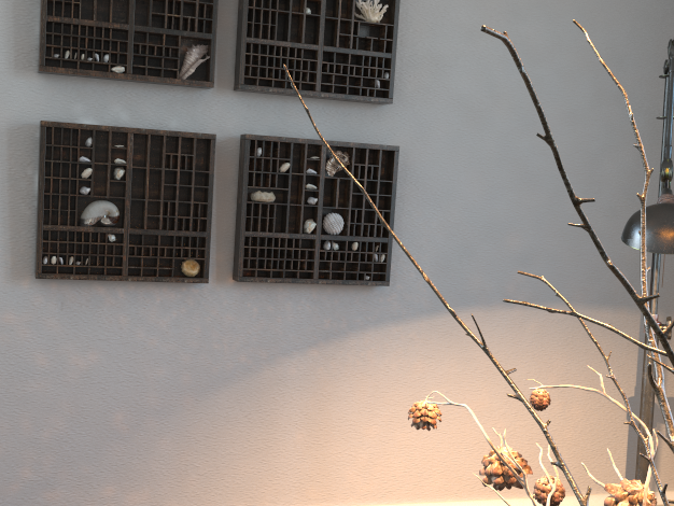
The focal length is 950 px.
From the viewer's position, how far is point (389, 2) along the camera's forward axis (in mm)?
2850

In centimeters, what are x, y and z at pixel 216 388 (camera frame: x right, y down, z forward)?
(-35, 39, 273)

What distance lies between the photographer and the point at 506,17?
3.02 m

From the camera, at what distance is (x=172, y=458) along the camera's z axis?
2696 mm

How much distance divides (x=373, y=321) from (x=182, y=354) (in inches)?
23.2

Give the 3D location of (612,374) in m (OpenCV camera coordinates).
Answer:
(0.21, 0.09, 0.74)

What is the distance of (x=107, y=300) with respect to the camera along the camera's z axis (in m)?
2.62

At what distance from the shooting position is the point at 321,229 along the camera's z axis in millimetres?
2813

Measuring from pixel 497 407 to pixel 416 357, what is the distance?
336 millimetres

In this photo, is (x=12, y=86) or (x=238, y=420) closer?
(x=12, y=86)

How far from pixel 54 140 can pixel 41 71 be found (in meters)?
0.18

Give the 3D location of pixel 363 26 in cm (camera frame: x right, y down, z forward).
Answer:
(8, -66, 283)

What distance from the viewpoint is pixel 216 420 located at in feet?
8.98

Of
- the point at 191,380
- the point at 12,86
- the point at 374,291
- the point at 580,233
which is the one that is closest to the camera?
the point at 12,86

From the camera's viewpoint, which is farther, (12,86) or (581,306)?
(581,306)

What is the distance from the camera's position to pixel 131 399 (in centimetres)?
265

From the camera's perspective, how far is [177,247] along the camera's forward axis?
103 inches

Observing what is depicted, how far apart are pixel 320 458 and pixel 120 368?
2.18 feet

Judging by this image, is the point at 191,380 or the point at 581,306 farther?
the point at 581,306

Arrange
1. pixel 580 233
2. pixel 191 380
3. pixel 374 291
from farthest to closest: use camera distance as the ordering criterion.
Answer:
pixel 580 233, pixel 374 291, pixel 191 380

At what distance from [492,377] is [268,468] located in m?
0.78

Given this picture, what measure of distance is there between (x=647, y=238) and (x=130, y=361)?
1.53 metres

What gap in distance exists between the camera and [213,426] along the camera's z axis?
2734 millimetres
